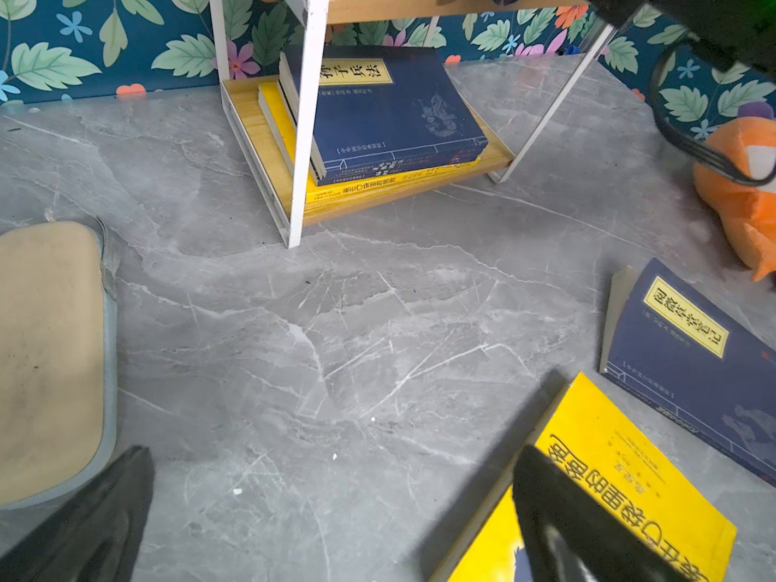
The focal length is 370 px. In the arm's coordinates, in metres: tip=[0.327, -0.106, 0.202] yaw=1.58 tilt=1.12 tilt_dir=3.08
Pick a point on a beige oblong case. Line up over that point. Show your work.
Beige oblong case: at (37, 446)
Where the gripper would land: (285, 523)
Gap right in the image ≈ -0.144 m
Gap up in the image ≈ 0.030 m
Image right, in the arm's axes = (cos(yaw), sin(yaw)) = (cos(1.58), sin(1.58)) = (-0.009, 1.000)
Image up, in the arm's axes = (-sin(yaw), cos(yaw)) = (-1.000, -0.009)
Move = gap right × image right + gap up × image up = -0.144 × (-0.009, 1.000) + 0.030 × (-1.000, -0.009) = (-0.029, -0.144) m
Goal = tip + move = (0.327, -0.106) + (-0.029, -0.144) = (0.298, -0.250) m
Distance to move = √((-0.029)² + (-0.144)²) = 0.147 m
Lined up before the move (within 0.02 m)? 0.147 ≥ 0.02, so no
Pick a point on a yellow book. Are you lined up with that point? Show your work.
Yellow book: at (587, 435)
Where the gripper would land: (285, 523)
Gap right in the image ≈ 0.236 m
Gap up in the image ≈ 0.054 m
Image right, in the arm's axes = (cos(yaw), sin(yaw)) = (cos(1.58), sin(1.58)) = (-0.009, 1.000)
Image up, in the arm's axes = (-sin(yaw), cos(yaw)) = (-1.000, -0.009)
Move = gap right × image right + gap up × image up = 0.236 × (-0.009, 1.000) + 0.054 × (-1.000, -0.009) = (-0.056, 0.236) m
Goal = tip + move = (0.327, -0.106) + (-0.056, 0.236) = (0.271, 0.130) m
Distance to move = √((-0.056)² + 0.236²) = 0.243 m
Lined up (within 0.02 m)? 0.243 ≥ 0.02, so no
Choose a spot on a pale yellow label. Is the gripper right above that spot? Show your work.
Pale yellow label: at (663, 298)
Where the gripper would land: (285, 523)
Gap right in the image ≈ 0.368 m
Gap up in the image ≈ 0.175 m
Image right, in the arm's axes = (cos(yaw), sin(yaw)) = (cos(1.58), sin(1.58)) = (-0.009, 1.000)
Image up, in the arm's axes = (-sin(yaw), cos(yaw)) = (-1.000, -0.009)
Move = gap right × image right + gap up × image up = 0.368 × (-0.009, 1.000) + 0.175 × (-1.000, -0.009) = (-0.178, 0.366) m
Goal = tip + move = (0.327, -0.106) + (-0.178, 0.366) = (0.149, 0.260) m
Distance to move = √((-0.178)² + 0.366²) = 0.407 m
Lined up (within 0.02 m)? 0.407 ≥ 0.02, so no
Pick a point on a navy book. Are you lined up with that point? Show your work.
Navy book: at (681, 355)
Where the gripper would land: (285, 523)
Gap right in the image ≈ 0.374 m
Gap up in the image ≈ 0.126 m
Image right, in the arm's axes = (cos(yaw), sin(yaw)) = (cos(1.58), sin(1.58)) = (-0.009, 1.000)
Image up, in the arm's axes = (-sin(yaw), cos(yaw)) = (-1.000, -0.009)
Move = gap right × image right + gap up × image up = 0.374 × (-0.009, 1.000) + 0.126 × (-1.000, -0.009) = (-0.129, 0.373) m
Goal = tip + move = (0.327, -0.106) + (-0.129, 0.373) = (0.198, 0.267) m
Distance to move = √((-0.129)² + 0.373²) = 0.395 m
Lined up (within 0.02 m)? 0.395 ≥ 0.02, so no
